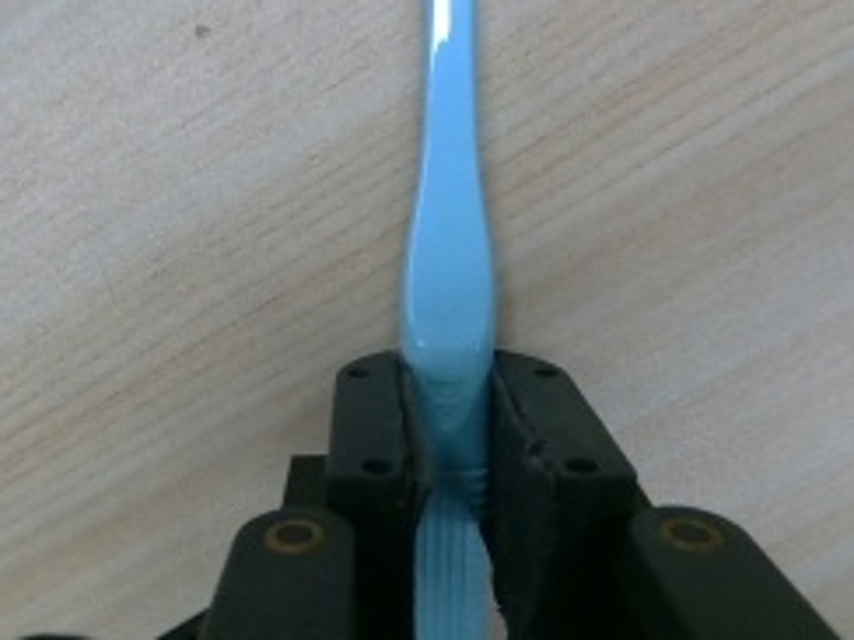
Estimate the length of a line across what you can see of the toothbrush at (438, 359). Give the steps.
Physical size ≈ 1.0 cm
Edge pixels: (403, 359), (491, 360)
Apparent size = sqrt((491 - 403)^2 + (360 - 359)^2) = 88 px
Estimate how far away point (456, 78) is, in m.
0.097
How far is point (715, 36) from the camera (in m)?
0.097
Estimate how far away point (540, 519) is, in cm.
7.3
